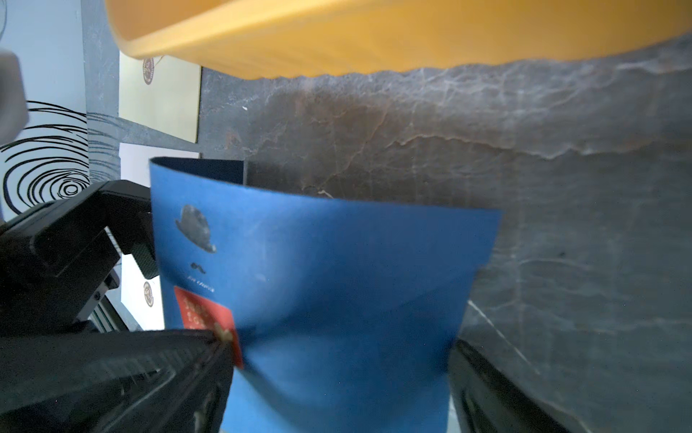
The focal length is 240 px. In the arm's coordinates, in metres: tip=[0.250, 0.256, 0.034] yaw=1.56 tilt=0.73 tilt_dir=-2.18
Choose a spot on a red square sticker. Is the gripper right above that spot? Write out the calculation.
Red square sticker: at (205, 314)
Where the gripper would land: (376, 324)
Error right in the image ≈ -0.043 m
Error up in the image ≈ 0.014 m
Image right, in the arm's axes = (cos(yaw), sin(yaw)) = (cos(1.56), sin(1.56)) = (0.011, 1.000)
Image up, in the arm's axes = (-sin(yaw), cos(yaw)) = (-1.000, 0.011)
Move = error right * image right + error up * image up = -0.043 * (0.011, 1.000) + 0.014 * (-1.000, 0.011) = (-0.014, -0.043) m
New position = tip + move = (0.250, 0.256) + (-0.014, -0.043) = (0.236, 0.213) m
Distance to move = sqrt((-0.014)^2 + (-0.043)^2) = 0.045 m
Lined up (within 0.02 m)? 0.045 >= 0.02, so no
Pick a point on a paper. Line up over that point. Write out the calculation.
Paper: at (159, 82)
Where the gripper would land: (376, 324)
Error right in the image ≈ -0.245 m
Error up in the image ≈ 0.162 m
Image right, in the arm's axes = (cos(yaw), sin(yaw)) = (cos(1.56), sin(1.56)) = (0.011, 1.000)
Image up, in the arm's axes = (-sin(yaw), cos(yaw)) = (-1.000, 0.011)
Move = error right * image right + error up * image up = -0.245 * (0.011, 1.000) + 0.162 * (-1.000, 0.011) = (-0.165, -0.243) m
New position = tip + move = (0.250, 0.256) + (-0.165, -0.243) = (0.085, 0.013) m
Distance to move = sqrt((-0.165)^2 + (-0.243)^2) = 0.294 m
Lined up already (within 0.02 m)? 0.294 >= 0.02, so no
